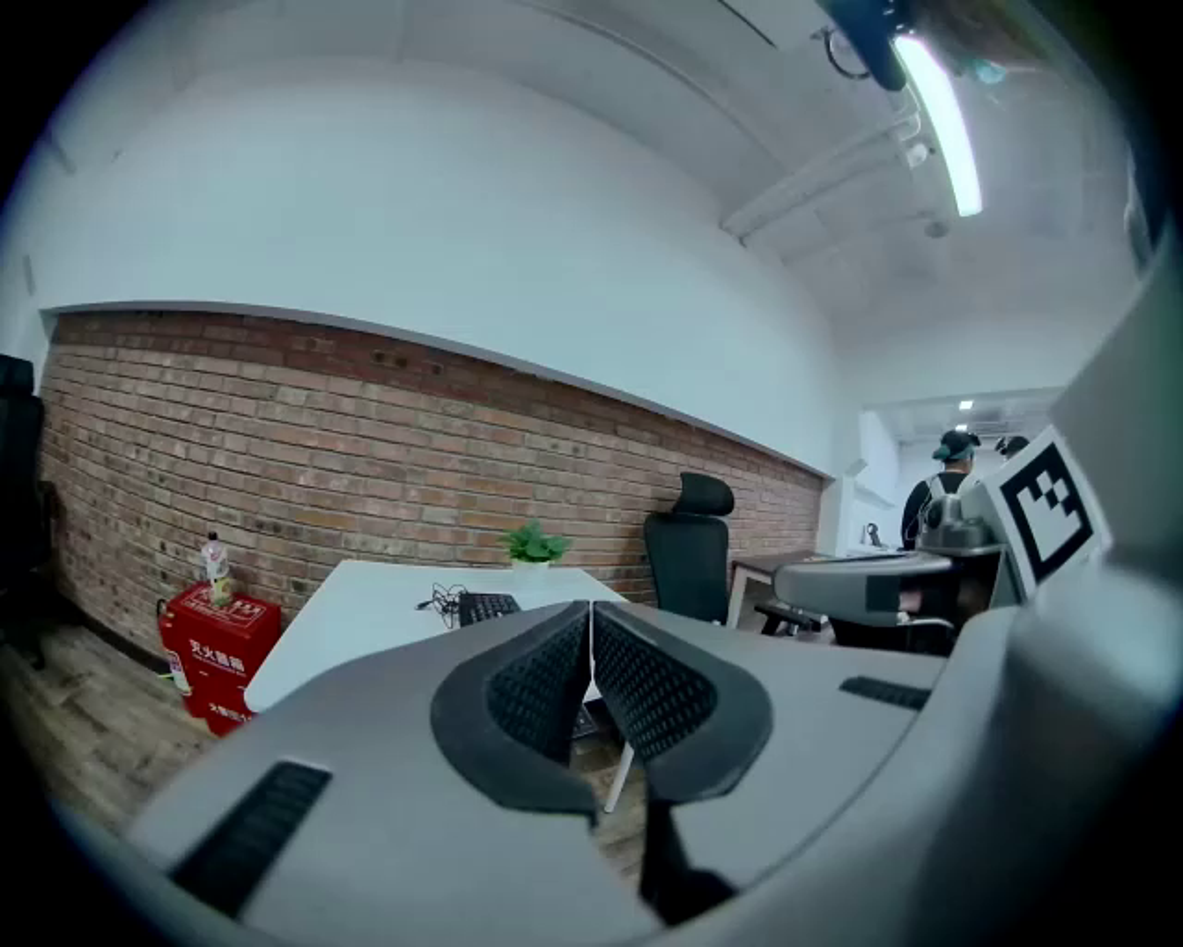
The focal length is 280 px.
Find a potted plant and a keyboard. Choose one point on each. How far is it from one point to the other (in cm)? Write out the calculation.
Potted plant: at (531, 550), depth: about 69.3 cm
Keyboard: at (477, 607), depth: about 55.5 cm
Gap in the image plane: about 13.7 cm
Depth gap = 69.3 - 55.5 = 13.8 cm
Distance = sqrt(gap in the image plane^2 + depth gap^2) = sqrt(13.7^2 + 13.8^2) = 19.4 cm
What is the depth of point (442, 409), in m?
0.840
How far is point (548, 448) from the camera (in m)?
1.007
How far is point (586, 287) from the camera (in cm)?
92.8
